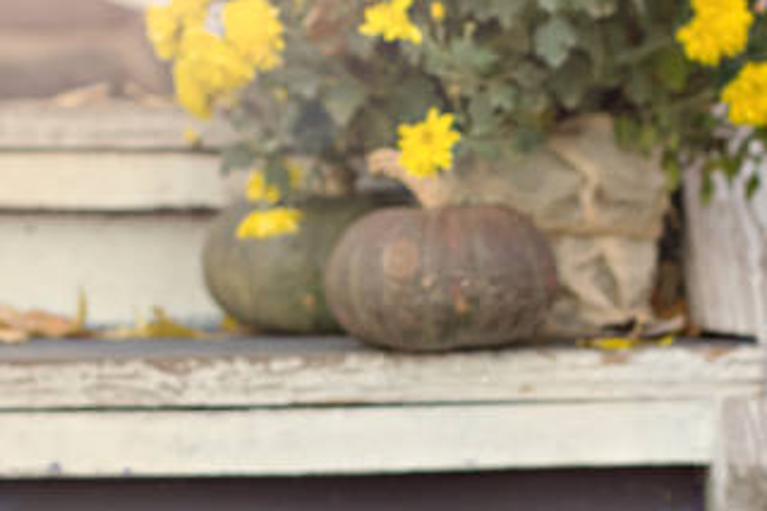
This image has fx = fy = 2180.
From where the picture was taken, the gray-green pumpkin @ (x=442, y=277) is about 1.59 m away.
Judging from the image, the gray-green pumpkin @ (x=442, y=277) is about 0.17 m long.
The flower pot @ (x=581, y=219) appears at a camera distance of 1.76 m.
